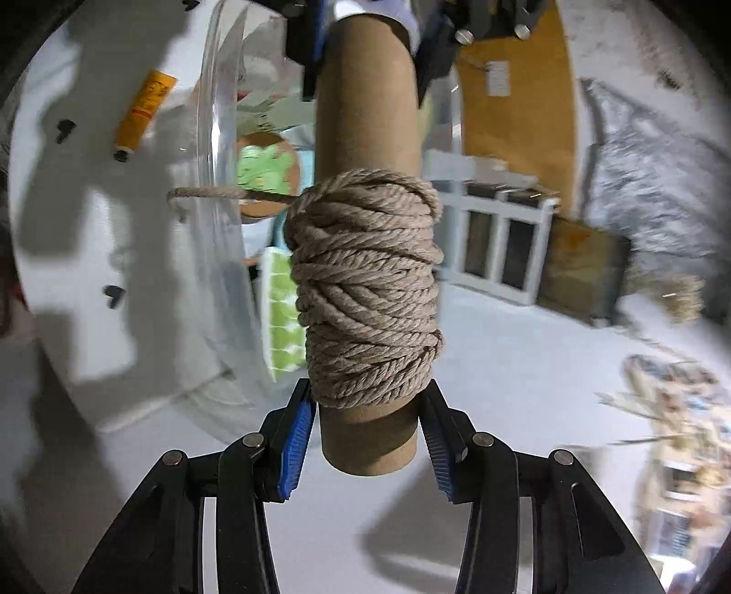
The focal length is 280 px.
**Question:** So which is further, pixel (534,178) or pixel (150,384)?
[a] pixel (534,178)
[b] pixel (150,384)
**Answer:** a

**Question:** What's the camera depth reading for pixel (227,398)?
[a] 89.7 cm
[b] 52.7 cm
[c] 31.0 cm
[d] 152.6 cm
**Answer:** c

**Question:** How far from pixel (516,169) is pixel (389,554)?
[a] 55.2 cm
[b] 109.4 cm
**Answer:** b

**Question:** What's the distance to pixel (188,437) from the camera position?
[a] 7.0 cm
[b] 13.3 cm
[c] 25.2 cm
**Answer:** c

